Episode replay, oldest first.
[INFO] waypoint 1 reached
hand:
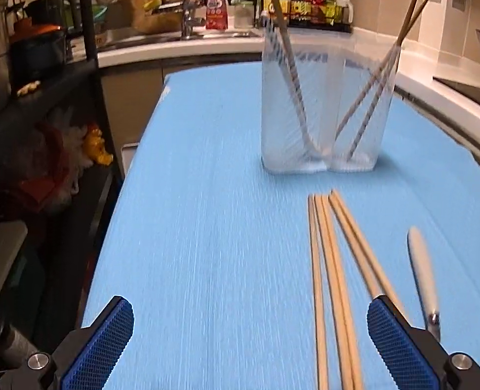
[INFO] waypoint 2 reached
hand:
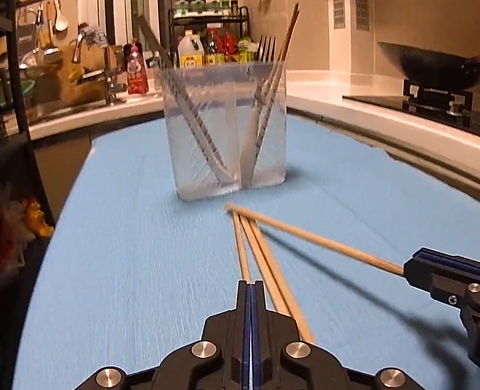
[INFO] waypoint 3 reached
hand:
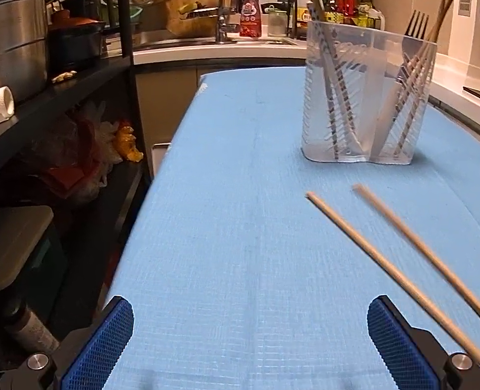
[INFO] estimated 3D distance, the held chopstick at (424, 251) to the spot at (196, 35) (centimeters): 139
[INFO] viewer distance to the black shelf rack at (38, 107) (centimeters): 40
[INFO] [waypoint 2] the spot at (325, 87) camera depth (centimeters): 105
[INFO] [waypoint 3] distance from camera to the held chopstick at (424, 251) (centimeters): 20
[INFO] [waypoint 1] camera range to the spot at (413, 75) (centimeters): 61
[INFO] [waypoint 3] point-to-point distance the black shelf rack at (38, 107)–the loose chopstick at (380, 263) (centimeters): 51
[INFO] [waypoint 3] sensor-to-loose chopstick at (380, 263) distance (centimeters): 20
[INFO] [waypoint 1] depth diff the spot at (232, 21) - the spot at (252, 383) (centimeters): 115
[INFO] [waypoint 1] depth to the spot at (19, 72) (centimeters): 56
